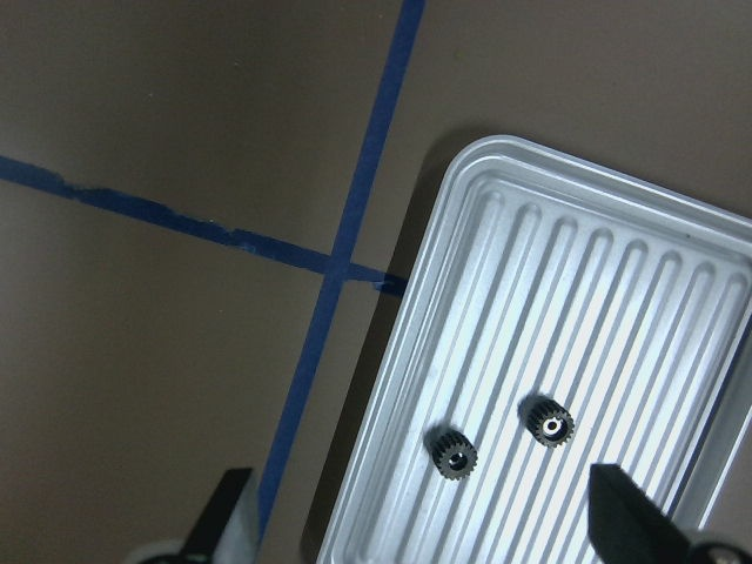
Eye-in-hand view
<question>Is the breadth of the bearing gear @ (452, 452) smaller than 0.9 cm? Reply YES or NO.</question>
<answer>NO.</answer>
